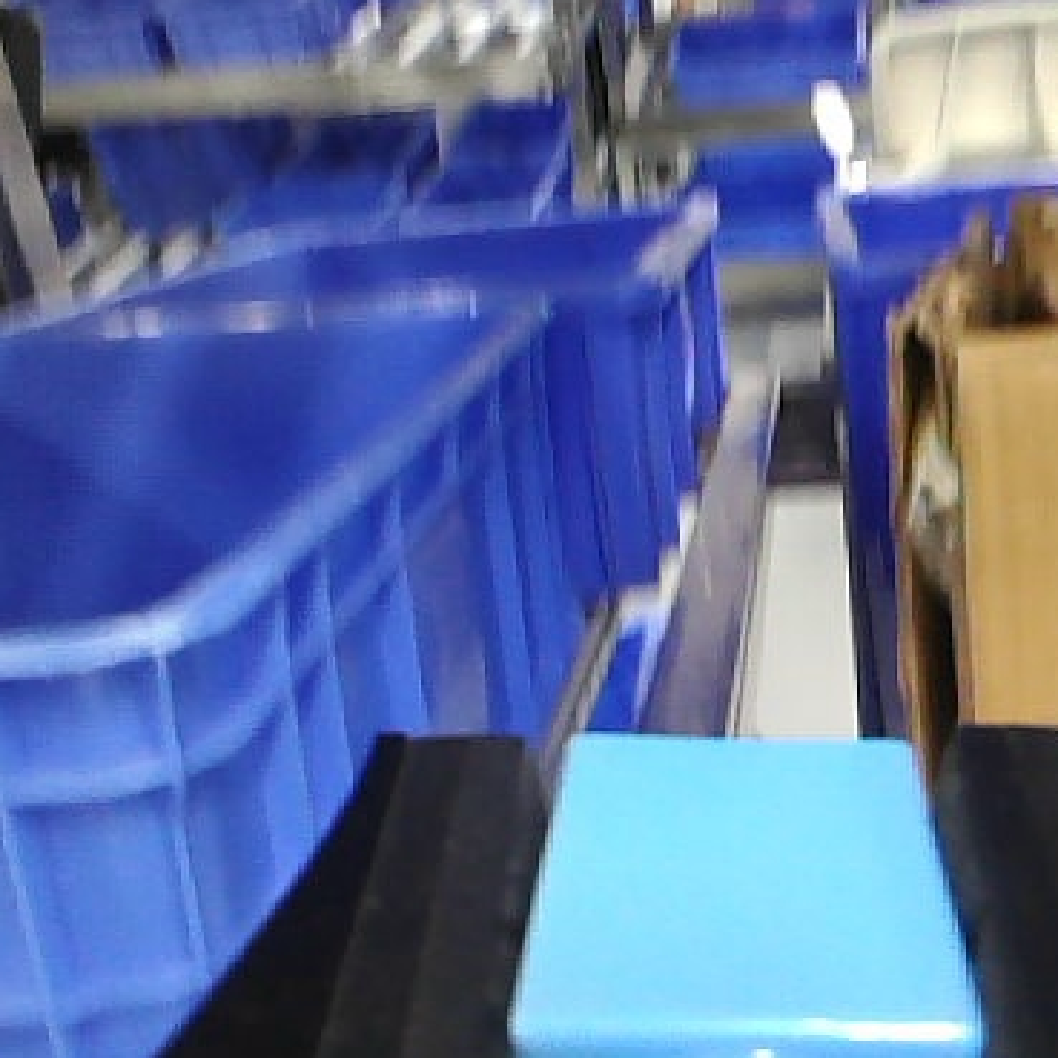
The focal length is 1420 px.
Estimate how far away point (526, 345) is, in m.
0.57
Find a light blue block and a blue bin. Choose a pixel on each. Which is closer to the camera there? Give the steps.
Light blue block: pixel (744, 1010), depth ≈ 8.3 cm
Blue bin: pixel (139, 589), depth ≈ 69.1 cm
Depths: 8.3 < 69.1
Closer: light blue block
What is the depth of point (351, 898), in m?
0.09
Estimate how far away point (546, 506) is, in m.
0.60
